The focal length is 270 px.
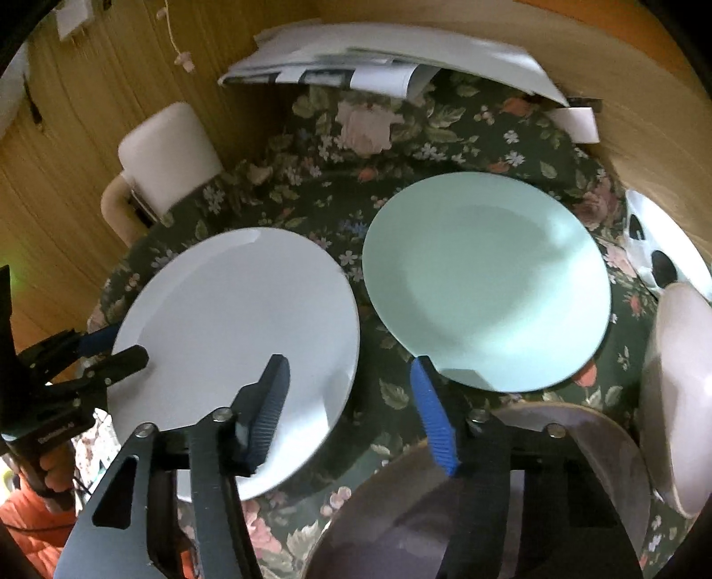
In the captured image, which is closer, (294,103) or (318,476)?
(318,476)

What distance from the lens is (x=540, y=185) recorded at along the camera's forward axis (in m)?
0.18

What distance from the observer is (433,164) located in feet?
0.71

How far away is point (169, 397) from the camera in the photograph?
15.2 centimetres

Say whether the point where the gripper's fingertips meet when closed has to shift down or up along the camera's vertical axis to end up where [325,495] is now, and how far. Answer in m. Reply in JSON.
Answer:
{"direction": "down", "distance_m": 0.065}

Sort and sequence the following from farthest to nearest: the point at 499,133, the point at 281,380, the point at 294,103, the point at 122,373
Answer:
the point at 294,103
the point at 499,133
the point at 122,373
the point at 281,380

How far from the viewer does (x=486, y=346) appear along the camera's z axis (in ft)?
0.48

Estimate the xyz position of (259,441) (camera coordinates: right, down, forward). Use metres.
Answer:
(-0.027, 0.044, 0.072)

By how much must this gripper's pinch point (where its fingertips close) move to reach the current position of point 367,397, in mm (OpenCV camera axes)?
(9, 19, 13)

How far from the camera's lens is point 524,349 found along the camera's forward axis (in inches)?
5.41

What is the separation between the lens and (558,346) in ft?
0.42

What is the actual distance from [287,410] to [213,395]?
57mm

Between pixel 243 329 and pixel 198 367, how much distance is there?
43 mm

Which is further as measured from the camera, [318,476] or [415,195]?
[415,195]

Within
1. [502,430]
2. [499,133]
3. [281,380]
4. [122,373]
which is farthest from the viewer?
[499,133]

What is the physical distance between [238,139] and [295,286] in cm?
20.3

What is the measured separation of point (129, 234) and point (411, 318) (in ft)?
0.81

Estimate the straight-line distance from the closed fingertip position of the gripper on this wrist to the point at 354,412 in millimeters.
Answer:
28

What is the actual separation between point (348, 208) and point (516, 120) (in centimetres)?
16.2

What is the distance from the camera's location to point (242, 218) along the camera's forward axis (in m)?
0.25

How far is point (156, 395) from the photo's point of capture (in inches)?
5.98

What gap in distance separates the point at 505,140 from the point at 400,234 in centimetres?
11.8

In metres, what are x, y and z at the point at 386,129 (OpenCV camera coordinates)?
(0.031, -0.138, 0.199)

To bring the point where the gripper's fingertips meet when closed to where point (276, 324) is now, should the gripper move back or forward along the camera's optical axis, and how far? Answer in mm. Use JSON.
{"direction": "forward", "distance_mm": 47}

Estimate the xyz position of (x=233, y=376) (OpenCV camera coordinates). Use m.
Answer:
(-0.073, 0.051, 0.158)

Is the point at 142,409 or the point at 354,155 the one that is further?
the point at 354,155

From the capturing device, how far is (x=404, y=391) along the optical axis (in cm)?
14.0
